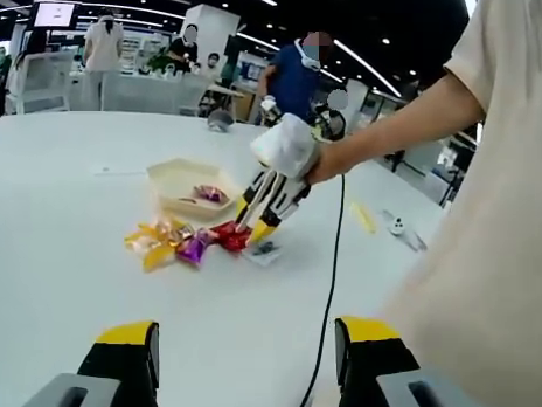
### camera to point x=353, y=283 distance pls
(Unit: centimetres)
44.3

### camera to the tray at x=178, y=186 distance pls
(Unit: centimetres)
50.9

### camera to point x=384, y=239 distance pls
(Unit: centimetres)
67.2

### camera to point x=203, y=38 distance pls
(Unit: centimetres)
430.0

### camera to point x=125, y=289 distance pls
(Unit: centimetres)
26.1

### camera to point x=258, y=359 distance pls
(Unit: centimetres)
25.2

